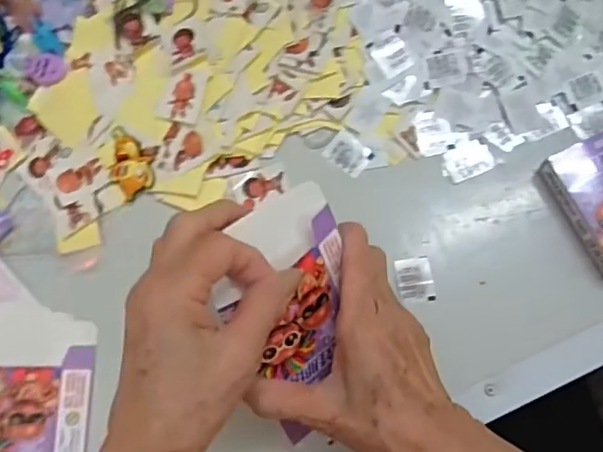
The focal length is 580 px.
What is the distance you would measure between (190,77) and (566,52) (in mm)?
274

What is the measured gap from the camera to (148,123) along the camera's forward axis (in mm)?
427

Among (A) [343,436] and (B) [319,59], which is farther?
(B) [319,59]

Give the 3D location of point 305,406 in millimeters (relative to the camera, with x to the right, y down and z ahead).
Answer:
(3, 97, 311)

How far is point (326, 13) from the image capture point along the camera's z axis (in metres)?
0.43

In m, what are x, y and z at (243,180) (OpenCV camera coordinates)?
(-0.040, -0.033, 0.427)

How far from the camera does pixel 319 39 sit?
0.42 m

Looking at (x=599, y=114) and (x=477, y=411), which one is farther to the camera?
(x=599, y=114)

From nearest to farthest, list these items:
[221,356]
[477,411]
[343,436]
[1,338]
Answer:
1. [221,356]
2. [343,436]
3. [477,411]
4. [1,338]

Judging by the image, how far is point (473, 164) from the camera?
1.339 feet

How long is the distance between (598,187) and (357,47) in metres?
0.20

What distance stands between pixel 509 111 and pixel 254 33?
19.3 centimetres

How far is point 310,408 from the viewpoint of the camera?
310 millimetres

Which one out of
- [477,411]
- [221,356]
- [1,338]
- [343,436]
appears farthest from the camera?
[1,338]

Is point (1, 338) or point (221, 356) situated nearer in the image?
point (221, 356)

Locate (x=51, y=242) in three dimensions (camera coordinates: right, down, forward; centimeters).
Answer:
(-17.7, 1.2, 43.2)

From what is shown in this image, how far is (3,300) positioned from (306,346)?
0.22m

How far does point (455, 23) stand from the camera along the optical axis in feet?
1.36

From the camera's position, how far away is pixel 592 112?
1.341ft

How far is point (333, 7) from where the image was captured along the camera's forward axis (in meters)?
0.43

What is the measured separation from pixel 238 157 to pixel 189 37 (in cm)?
9.5

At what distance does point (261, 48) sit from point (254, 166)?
3.32 inches

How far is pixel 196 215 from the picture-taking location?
307 millimetres
